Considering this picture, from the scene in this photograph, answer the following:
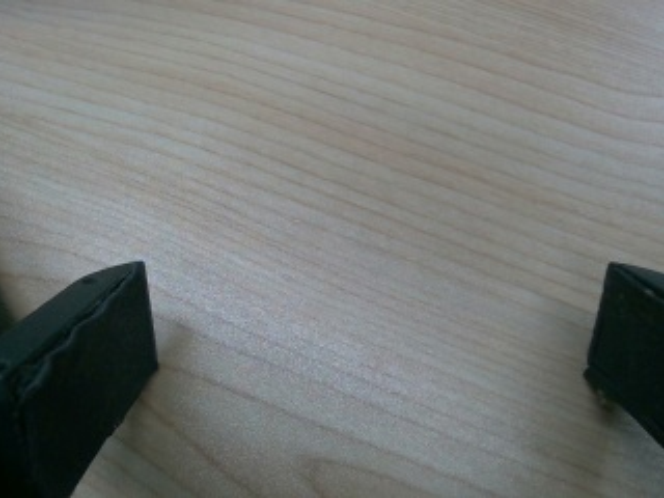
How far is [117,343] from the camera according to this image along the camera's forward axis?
0.239 feet

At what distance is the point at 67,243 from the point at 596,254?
0.410ft

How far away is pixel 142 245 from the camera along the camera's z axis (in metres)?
0.11

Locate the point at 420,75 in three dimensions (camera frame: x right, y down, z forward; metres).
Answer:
(0.026, -0.050, 0.130)

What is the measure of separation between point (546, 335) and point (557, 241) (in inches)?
0.93

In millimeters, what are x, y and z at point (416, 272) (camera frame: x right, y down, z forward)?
(19, 5, 103)

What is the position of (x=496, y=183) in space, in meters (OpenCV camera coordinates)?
(0.042, -0.017, 0.114)

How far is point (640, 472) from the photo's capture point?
0.278ft

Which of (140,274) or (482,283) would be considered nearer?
(140,274)

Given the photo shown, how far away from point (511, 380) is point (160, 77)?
0.12 m

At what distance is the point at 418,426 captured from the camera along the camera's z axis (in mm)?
89

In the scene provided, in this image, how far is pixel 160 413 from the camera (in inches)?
3.54

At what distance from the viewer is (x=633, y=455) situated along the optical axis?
0.283 ft

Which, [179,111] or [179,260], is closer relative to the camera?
[179,260]

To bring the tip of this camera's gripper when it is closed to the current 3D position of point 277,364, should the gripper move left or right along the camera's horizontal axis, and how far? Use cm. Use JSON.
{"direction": "left", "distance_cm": 2.0}

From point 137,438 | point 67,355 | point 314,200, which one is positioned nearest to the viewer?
point 67,355

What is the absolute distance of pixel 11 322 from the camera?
0.09m

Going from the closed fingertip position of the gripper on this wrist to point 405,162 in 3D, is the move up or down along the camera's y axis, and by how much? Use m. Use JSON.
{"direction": "up", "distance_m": 0.031}

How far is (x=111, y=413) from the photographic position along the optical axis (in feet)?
0.23

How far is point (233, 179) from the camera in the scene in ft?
0.38

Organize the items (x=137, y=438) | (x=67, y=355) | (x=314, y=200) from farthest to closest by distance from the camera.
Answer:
1. (x=314, y=200)
2. (x=137, y=438)
3. (x=67, y=355)

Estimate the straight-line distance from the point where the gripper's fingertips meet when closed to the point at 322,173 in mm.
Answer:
30

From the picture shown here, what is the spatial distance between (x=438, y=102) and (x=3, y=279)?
118mm

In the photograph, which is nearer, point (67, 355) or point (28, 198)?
point (67, 355)

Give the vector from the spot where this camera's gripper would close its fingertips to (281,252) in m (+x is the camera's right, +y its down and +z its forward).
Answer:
(-0.020, -0.008, -0.007)

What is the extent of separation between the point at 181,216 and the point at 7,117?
62mm

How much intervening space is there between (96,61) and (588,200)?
0.14 meters
